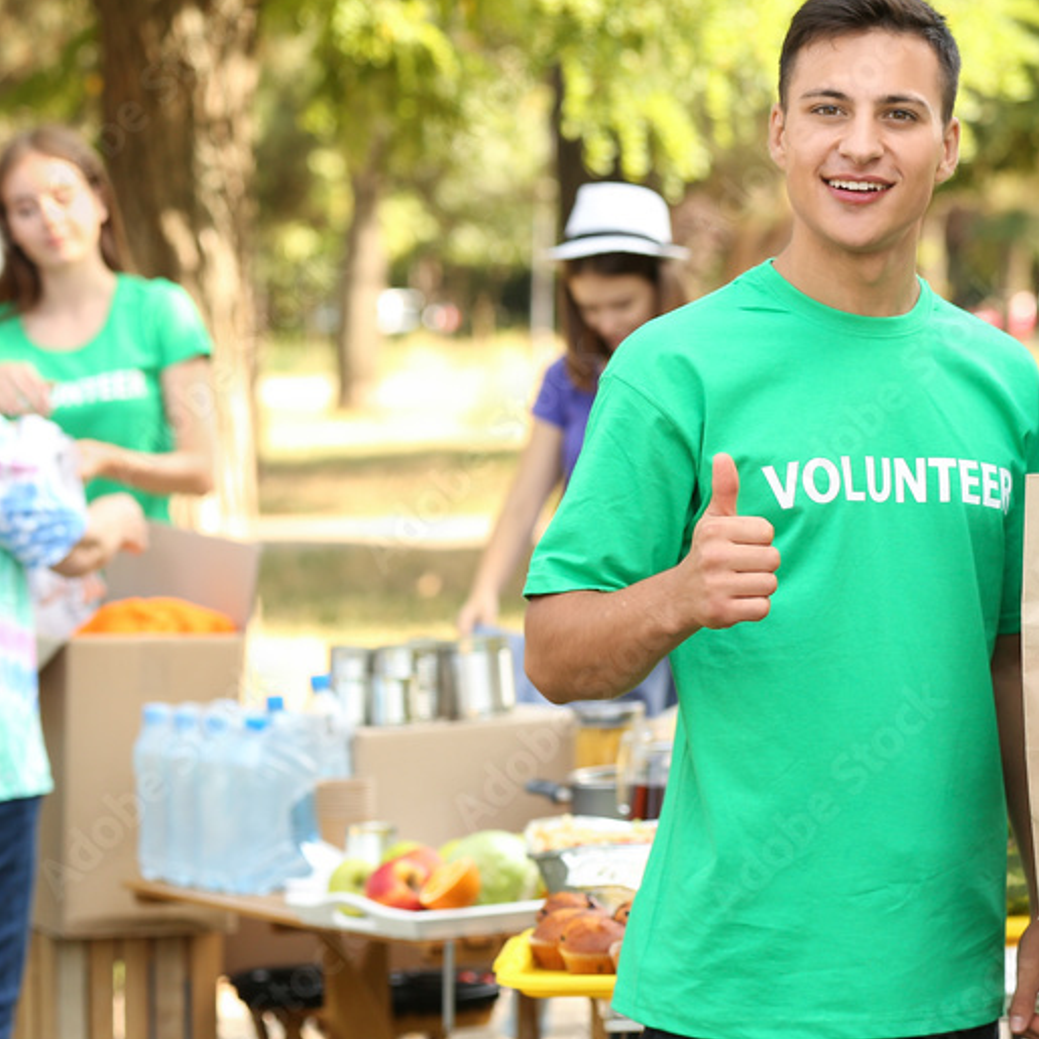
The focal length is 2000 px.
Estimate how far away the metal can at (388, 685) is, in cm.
435.5
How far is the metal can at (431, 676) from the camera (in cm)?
441.0
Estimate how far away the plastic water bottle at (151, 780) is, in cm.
433.2
